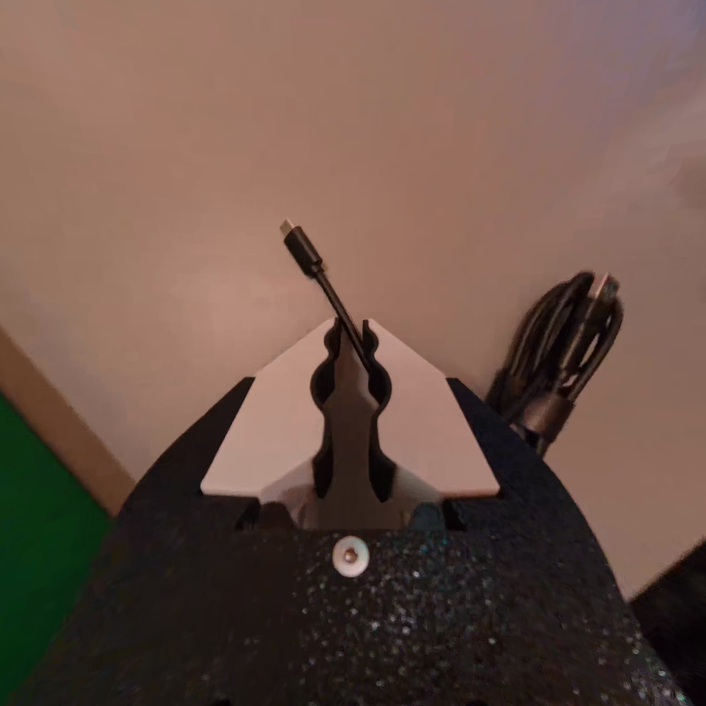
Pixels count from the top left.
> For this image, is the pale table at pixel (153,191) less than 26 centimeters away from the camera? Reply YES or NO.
YES
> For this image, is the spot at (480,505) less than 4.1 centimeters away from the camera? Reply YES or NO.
NO
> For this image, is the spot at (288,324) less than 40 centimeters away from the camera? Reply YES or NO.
YES
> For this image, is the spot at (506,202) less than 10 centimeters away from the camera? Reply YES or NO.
NO
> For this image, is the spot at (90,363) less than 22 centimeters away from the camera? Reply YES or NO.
YES
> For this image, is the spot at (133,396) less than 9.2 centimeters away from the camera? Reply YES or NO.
NO
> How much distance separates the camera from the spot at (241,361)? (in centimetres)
15.4 centimeters
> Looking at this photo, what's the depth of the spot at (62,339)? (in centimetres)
14.9 centimeters
